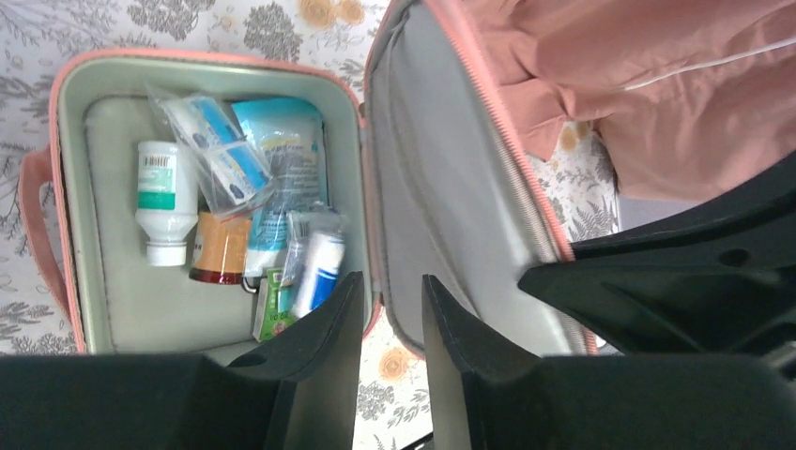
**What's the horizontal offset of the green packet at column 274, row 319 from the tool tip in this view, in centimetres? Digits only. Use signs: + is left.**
11.9

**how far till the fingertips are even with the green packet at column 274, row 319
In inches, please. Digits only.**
4.0

